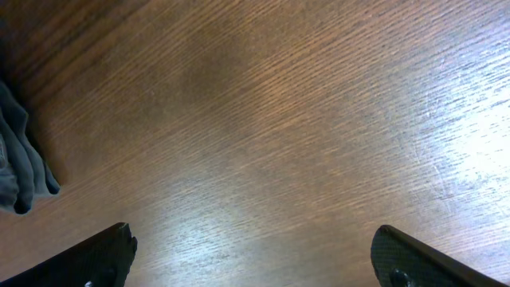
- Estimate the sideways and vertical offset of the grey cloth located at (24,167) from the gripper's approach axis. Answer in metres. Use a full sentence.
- The sideways and vertical offset from the gripper's axis to the grey cloth located at (24,167) is 0.196m to the left and 0.039m down.
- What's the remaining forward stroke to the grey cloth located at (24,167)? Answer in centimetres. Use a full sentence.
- Along the tool axis, the grey cloth located at (24,167) sits beyond the tool tip by 11.7cm.
